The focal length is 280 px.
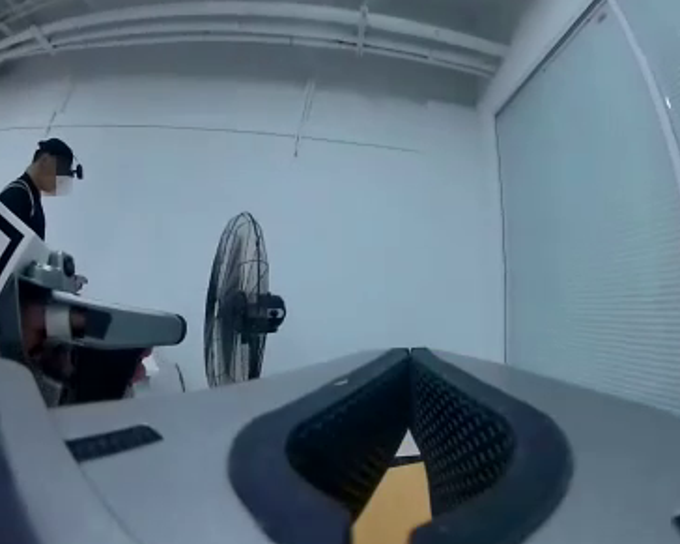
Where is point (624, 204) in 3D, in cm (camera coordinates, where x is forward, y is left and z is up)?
(64.6, -97.4, 18.7)

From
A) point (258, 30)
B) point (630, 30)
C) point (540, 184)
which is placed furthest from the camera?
point (258, 30)

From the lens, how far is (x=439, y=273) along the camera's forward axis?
176.0 centimetres

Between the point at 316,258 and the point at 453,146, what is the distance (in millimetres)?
1287

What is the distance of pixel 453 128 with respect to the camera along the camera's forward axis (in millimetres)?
1857

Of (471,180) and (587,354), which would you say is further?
(471,180)

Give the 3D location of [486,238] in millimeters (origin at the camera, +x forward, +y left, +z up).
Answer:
(1698, -965, 199)

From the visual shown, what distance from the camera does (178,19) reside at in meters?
1.51

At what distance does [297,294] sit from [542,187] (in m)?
1.54

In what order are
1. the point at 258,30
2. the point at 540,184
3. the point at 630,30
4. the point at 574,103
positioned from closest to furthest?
the point at 630,30, the point at 574,103, the point at 540,184, the point at 258,30

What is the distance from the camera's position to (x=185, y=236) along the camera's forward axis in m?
1.89

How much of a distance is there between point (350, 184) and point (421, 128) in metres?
0.72

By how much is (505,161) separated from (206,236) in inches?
79.75

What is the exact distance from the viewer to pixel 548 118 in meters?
1.02

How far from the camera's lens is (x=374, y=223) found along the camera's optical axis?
1830mm

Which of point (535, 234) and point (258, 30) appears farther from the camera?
point (258, 30)

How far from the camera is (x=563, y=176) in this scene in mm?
963

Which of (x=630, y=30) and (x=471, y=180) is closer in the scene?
(x=630, y=30)

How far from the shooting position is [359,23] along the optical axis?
135.6cm

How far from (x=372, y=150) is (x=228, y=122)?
3.641ft

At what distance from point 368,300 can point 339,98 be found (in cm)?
151.7

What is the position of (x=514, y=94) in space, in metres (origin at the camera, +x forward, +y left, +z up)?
(1.289, -1.051, 1.083)

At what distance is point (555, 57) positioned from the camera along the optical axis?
2.876 feet
